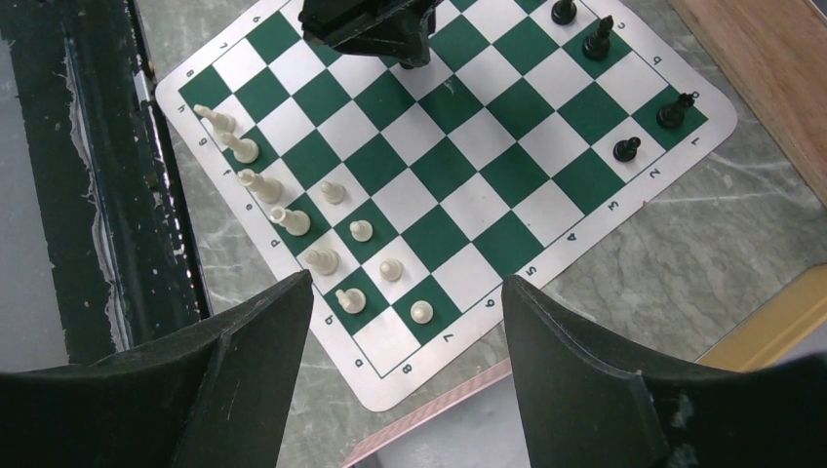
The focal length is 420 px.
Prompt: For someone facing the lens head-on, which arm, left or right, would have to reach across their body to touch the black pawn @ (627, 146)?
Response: right

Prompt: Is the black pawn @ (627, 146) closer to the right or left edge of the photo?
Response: right

